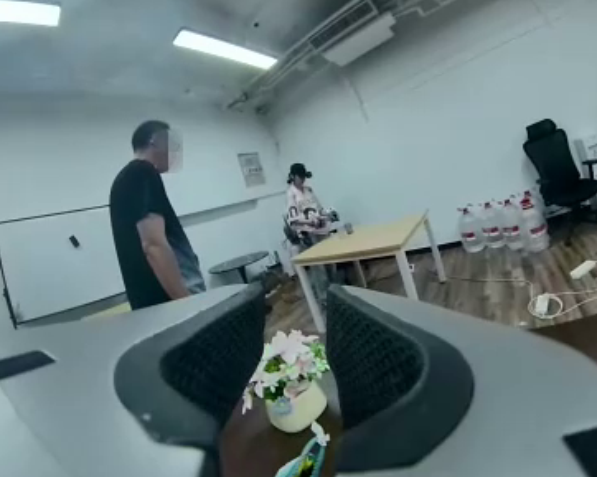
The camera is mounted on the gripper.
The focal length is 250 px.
Q1. Which has the larger distance to the camera, the surface at 241,37 or the surface at 371,126?
[1] the surface at 241,37
[2] the surface at 371,126
A1. 2

Q2. At what distance from the camera does the surface at 258,139 appear?
[1] 397 centimeters
[2] 968 centimeters
[3] 620 centimeters
[4] 254 centimeters
A2. 1

Q3. Along the viewing direction, how far away is the surface at 70,231?
[1] 93 centimeters
[2] 192 centimeters
A3. 2

Q4. What's the 3D distance the surface at 84,32 to the surface at 70,231?
[1] 133 centimeters
[2] 440 centimeters
[3] 295 centimeters
[4] 198 centimeters
A4. 4

